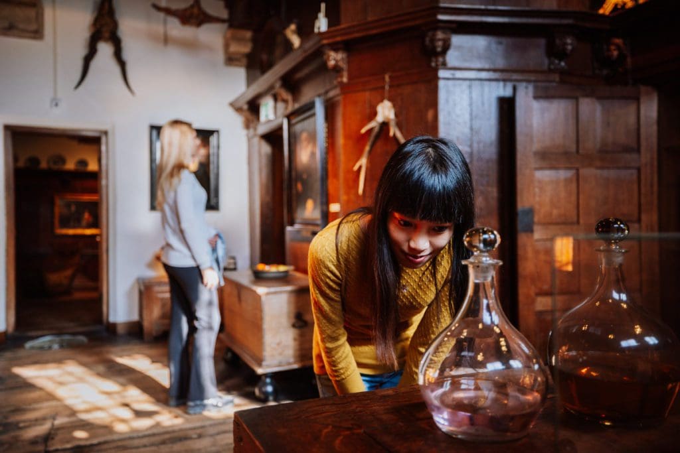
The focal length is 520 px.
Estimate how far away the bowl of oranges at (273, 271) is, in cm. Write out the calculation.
Opposite edges: (252, 269), (292, 271)
Physical span ≈ 27.1 cm
Span in pixels = sqrt((292 - 252)^2 + (271 - 269)^2) = 40 px
Depth = focal length * physical span / span in pixels = 520 * 27.1 / 40 = 352.3 cm
